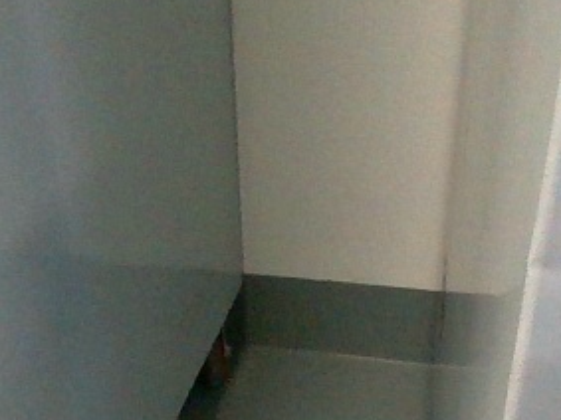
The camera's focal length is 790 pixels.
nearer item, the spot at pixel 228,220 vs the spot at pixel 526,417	the spot at pixel 526,417
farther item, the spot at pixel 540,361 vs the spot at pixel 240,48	the spot at pixel 240,48
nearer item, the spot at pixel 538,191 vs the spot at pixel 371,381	the spot at pixel 538,191
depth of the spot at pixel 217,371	32.9 inches
